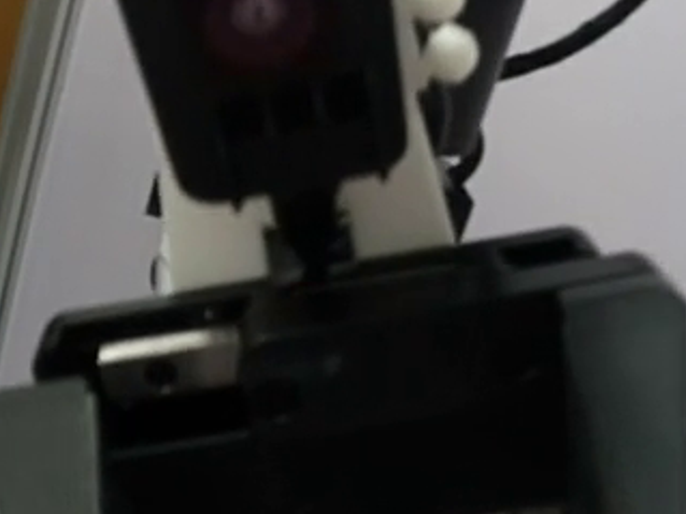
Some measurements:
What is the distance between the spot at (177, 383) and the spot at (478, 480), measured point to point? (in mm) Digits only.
52
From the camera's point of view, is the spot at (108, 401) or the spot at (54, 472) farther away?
spot at (108, 401)
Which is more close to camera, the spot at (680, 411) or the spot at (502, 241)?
spot at (680, 411)
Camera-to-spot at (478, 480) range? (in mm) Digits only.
179
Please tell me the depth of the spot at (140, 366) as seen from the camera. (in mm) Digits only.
173
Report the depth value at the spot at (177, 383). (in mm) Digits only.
175
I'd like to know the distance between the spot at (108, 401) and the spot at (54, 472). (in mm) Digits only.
24
